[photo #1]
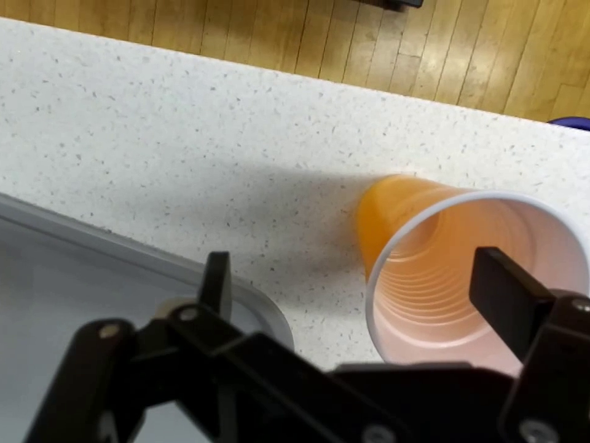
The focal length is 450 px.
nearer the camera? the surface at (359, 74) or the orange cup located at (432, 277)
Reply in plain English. Between the surface at (359, 74) and the orange cup located at (432, 277), the one more in the foreground is the orange cup located at (432, 277).
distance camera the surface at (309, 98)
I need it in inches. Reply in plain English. The surface at (309, 98) sits 11.0 inches from the camera.
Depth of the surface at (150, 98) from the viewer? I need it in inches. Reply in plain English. From the lens, the surface at (150, 98) is about 10.8 inches away.
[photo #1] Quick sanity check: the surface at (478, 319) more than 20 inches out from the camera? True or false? False.
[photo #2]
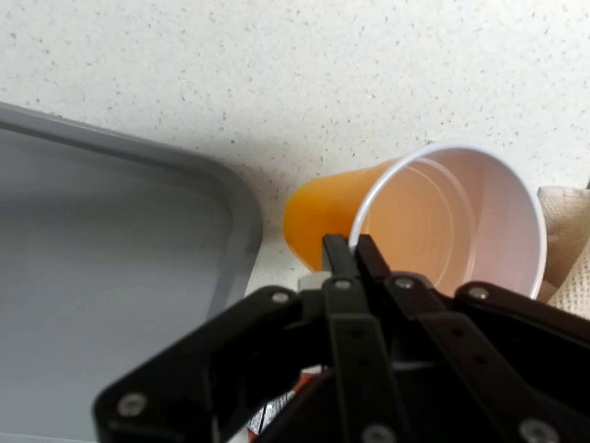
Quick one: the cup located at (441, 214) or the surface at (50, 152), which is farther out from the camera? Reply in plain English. Between the surface at (50, 152) and the cup located at (441, 214), the more distant from the lens is the surface at (50, 152).
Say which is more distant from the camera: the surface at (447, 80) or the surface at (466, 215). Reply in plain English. In this photo, of the surface at (447, 80) and the surface at (466, 215), the more distant one is the surface at (447, 80).
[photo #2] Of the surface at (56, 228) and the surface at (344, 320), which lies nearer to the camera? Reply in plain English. Looking at the surface at (56, 228) and the surface at (344, 320), what sits nearer the lens is the surface at (344, 320).
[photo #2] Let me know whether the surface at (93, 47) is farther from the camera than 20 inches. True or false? False.
